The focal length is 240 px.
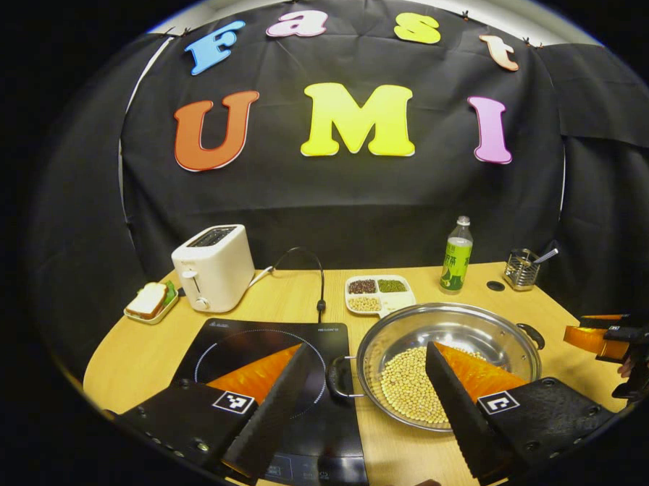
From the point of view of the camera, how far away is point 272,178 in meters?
0.65

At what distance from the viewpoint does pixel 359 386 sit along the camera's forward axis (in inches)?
9.31

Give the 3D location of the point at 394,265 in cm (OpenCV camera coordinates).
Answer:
(22.5, 8.2, 72.3)

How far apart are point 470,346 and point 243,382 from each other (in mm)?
324

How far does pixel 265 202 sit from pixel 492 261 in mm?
793

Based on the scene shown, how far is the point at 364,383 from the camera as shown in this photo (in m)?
0.20

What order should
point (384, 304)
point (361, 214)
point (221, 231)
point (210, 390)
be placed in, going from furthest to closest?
point (361, 214), point (221, 231), point (384, 304), point (210, 390)

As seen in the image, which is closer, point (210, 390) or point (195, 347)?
point (210, 390)

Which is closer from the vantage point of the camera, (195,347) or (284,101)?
(195,347)

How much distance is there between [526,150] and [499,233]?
37.3cm

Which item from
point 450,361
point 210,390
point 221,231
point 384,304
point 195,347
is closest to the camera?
point 210,390

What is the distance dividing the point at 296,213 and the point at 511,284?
629 mm

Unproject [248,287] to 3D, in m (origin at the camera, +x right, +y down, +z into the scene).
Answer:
(-0.191, 0.121, 0.545)

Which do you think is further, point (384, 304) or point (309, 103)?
point (309, 103)

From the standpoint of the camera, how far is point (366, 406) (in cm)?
21.7

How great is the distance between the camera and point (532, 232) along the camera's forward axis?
58.8 centimetres

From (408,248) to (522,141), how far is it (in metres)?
0.61

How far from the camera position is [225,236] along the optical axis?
0.51 meters

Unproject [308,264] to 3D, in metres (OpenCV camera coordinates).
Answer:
(-0.050, 0.075, 0.717)

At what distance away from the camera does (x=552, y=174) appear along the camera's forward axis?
50.8 centimetres

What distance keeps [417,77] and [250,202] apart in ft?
2.29

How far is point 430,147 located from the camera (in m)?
0.59

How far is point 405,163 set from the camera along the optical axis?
24.08 inches
